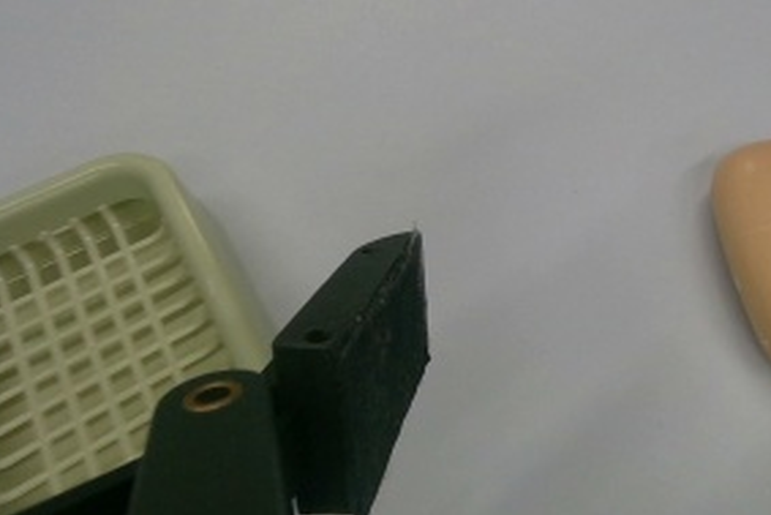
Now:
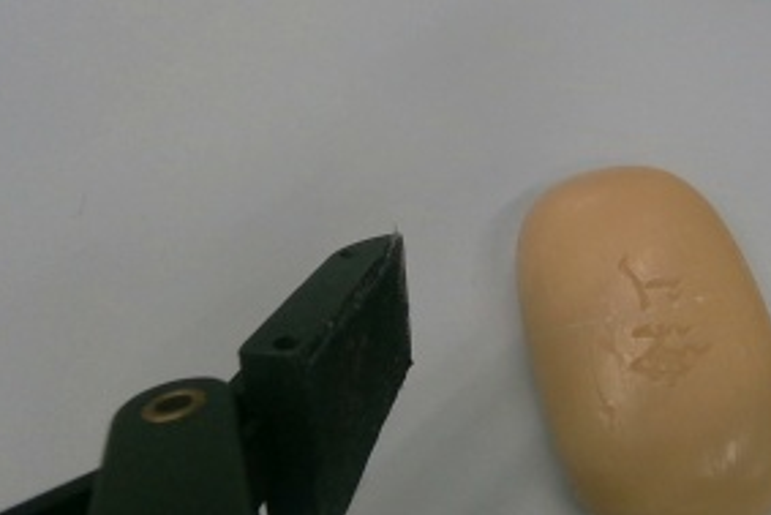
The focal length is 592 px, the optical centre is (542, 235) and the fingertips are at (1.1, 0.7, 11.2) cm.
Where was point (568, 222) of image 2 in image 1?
[749, 174]
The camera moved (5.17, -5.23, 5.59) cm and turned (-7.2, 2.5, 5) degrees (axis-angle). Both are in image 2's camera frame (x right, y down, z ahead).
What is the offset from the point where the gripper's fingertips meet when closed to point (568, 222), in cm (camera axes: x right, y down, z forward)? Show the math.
In image 1: (749, 174)
Lens distortion: small
With the camera's turn undone = (749, 174) rotated by (7.2, -2.5, -5) degrees = (715, 82)
Parallax in x = 715 − 568 = 147 px
Pixels from centre = 715 − 542 = 173 px
Depth = (focal length × move right − pixels from centre × move ahead) / parallax = (592 × 5.17 − 173 × 5.59) / 147 = (3060.64 − 967.07) / 147 = 2093.57 / 147 = 14.2 cm
Right of the camera = (x − centre x) × depth / focal length = (568 − 542) × 14.2 / 592 = 0.6 cm
Down from the camera = (y − centre y) × depth / focal length = (222 − 235) × 14.2 / 592 = -0.3 cm
Offset = (right, down, depth) − fingertips = (0.6, -0.3, 14.2) − (1.1, 0.7, 11.2) = (-0.5, -1.0, 3.0) cm
Between the fingers? no
